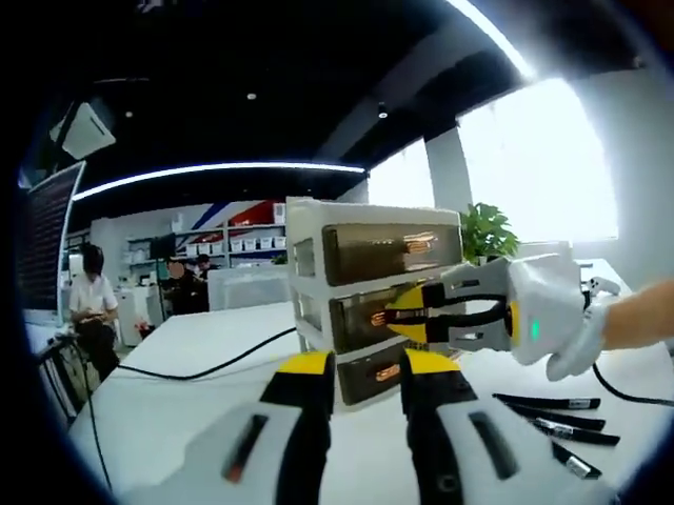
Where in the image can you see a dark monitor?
(48, 242)

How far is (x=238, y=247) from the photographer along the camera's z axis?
445.1 cm

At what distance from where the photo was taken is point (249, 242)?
4.590 metres

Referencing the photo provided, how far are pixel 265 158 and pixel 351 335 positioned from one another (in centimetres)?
416.8

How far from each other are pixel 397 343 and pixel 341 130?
11.329 ft

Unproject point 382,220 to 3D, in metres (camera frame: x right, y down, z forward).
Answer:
(0.026, -0.042, 0.238)

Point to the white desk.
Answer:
(179,416)

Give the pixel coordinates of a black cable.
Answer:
(211, 370)

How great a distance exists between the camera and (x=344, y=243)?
0.719 ft

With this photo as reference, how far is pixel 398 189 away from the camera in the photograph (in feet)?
11.696

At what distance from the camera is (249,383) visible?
0.877ft

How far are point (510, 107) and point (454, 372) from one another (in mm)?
2783

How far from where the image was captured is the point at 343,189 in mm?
5356

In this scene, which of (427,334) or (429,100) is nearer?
(427,334)

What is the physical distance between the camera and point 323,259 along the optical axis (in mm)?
212

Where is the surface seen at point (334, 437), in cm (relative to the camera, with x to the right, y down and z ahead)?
(-2.4, 17.8, 16.8)

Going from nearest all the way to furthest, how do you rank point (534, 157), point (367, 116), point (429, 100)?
point (534, 157) → point (429, 100) → point (367, 116)

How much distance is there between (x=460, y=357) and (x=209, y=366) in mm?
441

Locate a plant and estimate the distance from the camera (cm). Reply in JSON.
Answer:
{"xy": [486, 225], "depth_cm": 79.3}

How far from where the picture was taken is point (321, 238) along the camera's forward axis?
212 mm

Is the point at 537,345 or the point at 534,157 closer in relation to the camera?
the point at 537,345
